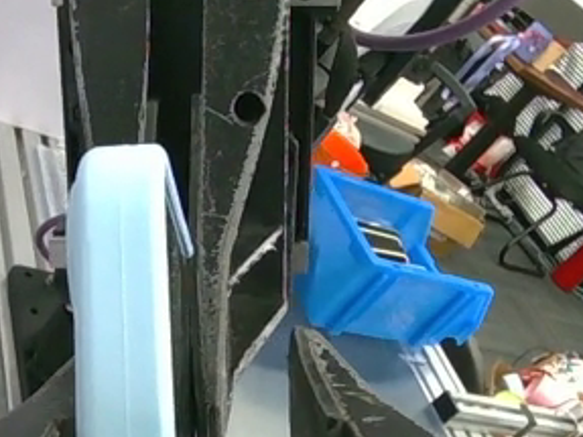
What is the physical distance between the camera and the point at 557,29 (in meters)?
1.130

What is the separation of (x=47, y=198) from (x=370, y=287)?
33.8 centimetres

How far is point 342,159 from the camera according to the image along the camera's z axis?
999 millimetres

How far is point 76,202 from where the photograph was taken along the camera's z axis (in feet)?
0.338

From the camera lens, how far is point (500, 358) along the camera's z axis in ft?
10.243

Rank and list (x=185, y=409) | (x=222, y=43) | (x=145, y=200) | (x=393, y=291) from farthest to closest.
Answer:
(x=393, y=291) → (x=222, y=43) → (x=185, y=409) → (x=145, y=200)

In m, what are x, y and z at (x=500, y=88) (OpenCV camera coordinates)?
(0.999, -0.623, 3.969)

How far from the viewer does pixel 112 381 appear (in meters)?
0.095

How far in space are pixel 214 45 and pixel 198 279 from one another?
6.1cm

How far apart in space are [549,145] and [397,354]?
3287 mm

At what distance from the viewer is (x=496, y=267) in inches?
151.41

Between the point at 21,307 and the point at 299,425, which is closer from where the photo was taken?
the point at 299,425

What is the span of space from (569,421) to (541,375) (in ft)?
5.333

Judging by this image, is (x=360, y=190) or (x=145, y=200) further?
(x=360, y=190)

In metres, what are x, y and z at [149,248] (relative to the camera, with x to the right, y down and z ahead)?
(-0.018, 0.004, 0.100)

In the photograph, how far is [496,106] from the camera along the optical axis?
12.895ft

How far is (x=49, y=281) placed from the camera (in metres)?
0.636

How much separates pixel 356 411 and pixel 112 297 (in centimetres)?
3.4

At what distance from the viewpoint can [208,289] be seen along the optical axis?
0.568ft

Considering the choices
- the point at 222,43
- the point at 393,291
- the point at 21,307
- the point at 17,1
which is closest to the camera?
the point at 222,43

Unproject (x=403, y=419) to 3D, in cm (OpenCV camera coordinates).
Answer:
(1.4, 2.5, 10.1)

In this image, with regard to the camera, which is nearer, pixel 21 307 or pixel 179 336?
pixel 179 336
